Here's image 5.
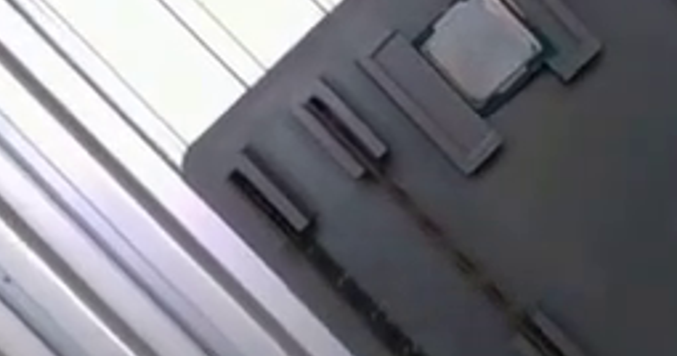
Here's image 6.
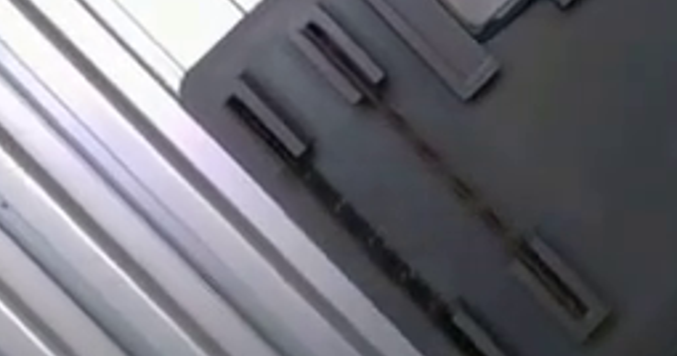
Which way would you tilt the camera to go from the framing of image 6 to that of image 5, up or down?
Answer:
Up.
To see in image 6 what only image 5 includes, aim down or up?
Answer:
Up.
